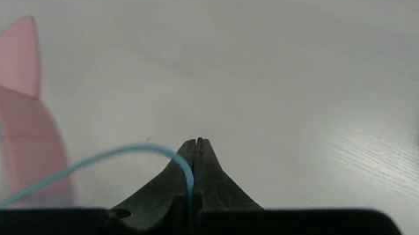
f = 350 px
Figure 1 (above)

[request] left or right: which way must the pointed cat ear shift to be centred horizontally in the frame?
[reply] right
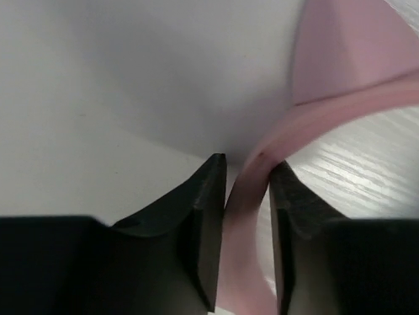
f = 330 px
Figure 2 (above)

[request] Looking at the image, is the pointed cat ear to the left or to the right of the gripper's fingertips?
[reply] right
